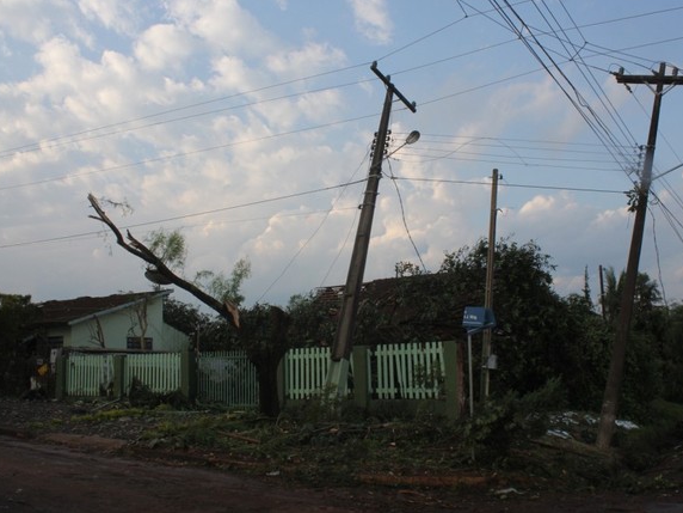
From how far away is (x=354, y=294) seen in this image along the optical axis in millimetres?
14419

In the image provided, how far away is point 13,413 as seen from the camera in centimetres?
1787

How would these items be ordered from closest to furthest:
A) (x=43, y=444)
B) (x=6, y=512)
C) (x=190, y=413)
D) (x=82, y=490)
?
(x=6, y=512)
(x=82, y=490)
(x=43, y=444)
(x=190, y=413)

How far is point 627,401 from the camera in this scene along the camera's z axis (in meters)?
21.4

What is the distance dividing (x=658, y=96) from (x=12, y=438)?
53.6 ft

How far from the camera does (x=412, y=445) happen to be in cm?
1153

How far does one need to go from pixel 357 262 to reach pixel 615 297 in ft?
115

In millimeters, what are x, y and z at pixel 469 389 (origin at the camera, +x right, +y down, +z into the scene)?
(2495, 2578, 13240)

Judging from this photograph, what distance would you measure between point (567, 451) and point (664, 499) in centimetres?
226

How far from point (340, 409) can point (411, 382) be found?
1639mm

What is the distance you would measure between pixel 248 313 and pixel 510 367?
318 inches

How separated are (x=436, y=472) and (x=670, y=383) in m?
26.0

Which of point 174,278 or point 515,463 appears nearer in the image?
point 515,463

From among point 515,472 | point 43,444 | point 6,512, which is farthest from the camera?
point 43,444

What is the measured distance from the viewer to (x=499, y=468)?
32.9 ft

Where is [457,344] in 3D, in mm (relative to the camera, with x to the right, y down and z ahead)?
(2307, 1753, 13500)

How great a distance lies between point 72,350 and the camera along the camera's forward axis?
22.3m

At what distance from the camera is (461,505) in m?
8.56

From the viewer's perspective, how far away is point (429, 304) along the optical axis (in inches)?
762

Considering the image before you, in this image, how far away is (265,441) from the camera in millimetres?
12001

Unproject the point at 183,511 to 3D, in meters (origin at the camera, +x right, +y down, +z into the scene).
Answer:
(-1.73, 2.79, 7.48)

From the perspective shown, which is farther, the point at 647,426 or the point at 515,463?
the point at 647,426

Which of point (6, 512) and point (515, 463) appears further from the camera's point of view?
point (515, 463)
